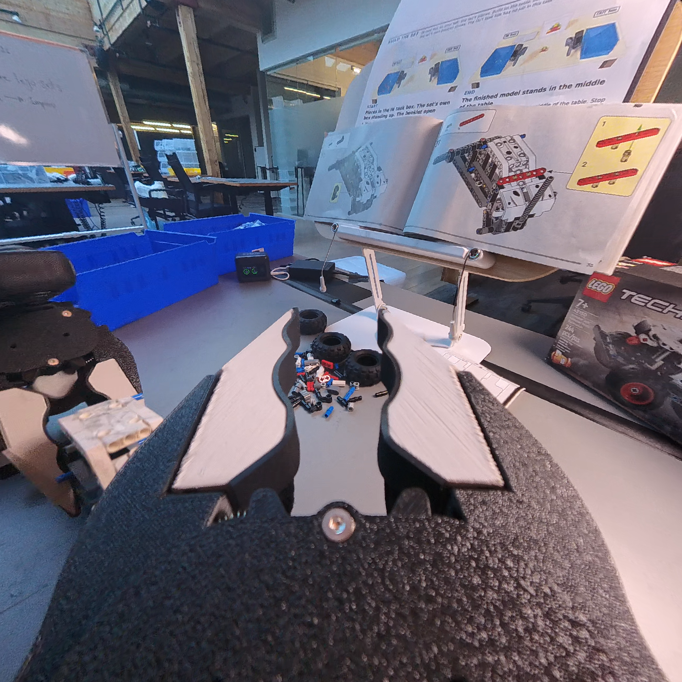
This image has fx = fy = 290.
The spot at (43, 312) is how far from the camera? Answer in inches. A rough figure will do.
Looks like 9 in.
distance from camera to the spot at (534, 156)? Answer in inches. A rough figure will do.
That's 10 in.
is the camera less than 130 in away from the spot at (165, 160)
Nope
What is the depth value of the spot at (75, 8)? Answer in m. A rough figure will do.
About 4.74 m from the camera.
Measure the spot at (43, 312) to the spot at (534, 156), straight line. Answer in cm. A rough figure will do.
Just about 43 cm.
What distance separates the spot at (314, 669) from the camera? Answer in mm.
About 37 mm from the camera.
